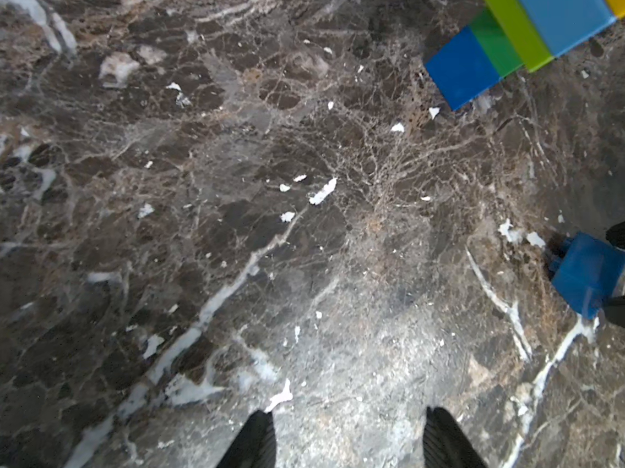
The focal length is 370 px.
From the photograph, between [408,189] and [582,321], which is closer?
[408,189]

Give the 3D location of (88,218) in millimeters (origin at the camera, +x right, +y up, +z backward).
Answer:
(-87, 6, -154)

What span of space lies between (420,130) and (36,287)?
7.48 inches

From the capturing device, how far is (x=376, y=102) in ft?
0.659

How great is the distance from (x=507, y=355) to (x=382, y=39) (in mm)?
185

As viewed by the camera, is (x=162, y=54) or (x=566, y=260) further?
(x=566, y=260)

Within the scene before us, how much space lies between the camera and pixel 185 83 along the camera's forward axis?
0.172 meters

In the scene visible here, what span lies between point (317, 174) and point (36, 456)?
14.7cm

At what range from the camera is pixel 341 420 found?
0.174m

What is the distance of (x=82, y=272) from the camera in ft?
0.498

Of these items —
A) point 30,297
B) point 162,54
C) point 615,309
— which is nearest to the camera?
point 30,297

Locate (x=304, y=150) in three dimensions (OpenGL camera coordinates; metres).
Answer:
(-0.003, 0.039, -0.185)

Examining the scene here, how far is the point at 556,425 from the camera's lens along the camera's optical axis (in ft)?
0.692

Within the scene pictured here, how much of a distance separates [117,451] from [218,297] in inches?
2.44

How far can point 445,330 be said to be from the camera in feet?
0.644

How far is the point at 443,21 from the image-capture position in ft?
0.732

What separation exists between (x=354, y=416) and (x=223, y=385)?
0.062m

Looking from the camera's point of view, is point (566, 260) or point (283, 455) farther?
point (566, 260)

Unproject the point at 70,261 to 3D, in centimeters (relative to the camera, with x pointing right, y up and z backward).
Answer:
(-9.1, -0.9, -15.1)

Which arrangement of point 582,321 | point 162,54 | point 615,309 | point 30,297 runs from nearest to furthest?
point 30,297 → point 162,54 → point 615,309 → point 582,321

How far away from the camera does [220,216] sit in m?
0.169

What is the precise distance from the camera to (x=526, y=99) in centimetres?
23.7

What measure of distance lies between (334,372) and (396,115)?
0.132 metres
